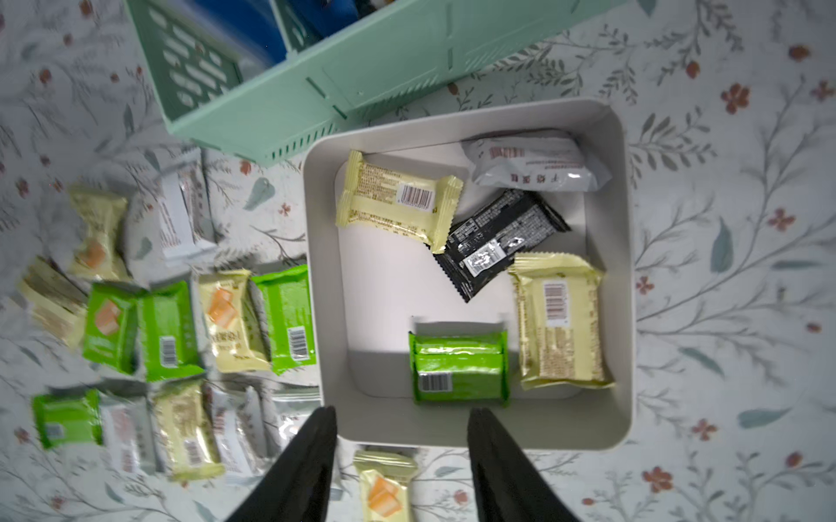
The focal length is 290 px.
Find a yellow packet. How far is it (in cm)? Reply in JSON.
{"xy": [405, 203], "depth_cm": 21.3}
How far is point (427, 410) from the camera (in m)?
0.218
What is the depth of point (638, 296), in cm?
21.1
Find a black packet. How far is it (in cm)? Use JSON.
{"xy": [518, 220], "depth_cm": 20.0}
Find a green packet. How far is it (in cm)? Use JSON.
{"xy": [460, 366], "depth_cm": 21.5}
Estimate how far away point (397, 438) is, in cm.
18.9
